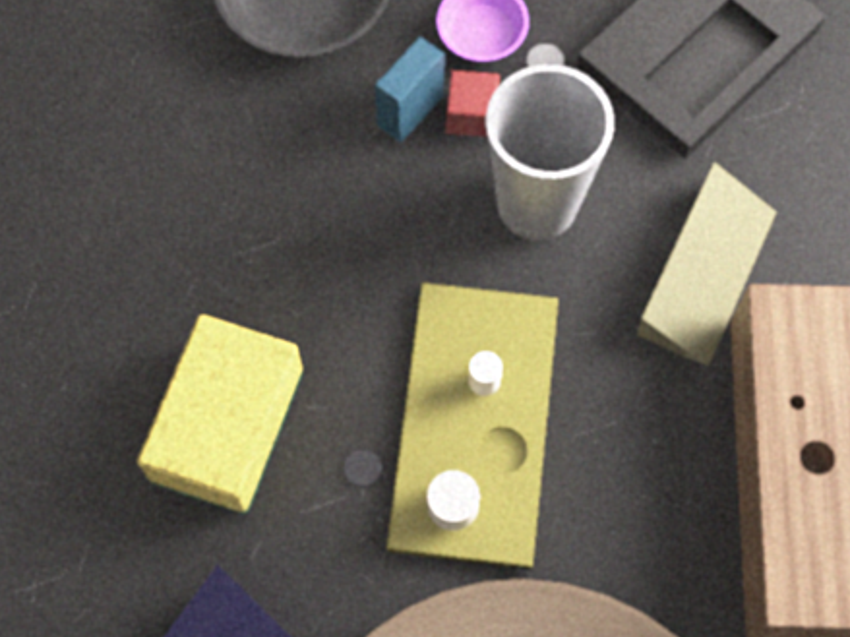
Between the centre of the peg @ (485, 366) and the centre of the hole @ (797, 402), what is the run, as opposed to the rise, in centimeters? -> approximately 16.0cm
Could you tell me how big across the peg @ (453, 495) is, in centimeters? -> approximately 2.6cm
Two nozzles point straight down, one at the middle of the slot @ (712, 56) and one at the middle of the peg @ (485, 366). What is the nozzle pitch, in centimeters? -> approximately 23.9cm
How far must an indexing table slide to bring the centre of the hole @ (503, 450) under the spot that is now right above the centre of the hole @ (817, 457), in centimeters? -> approximately 15.6cm
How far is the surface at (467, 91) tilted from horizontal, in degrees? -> approximately 0 degrees
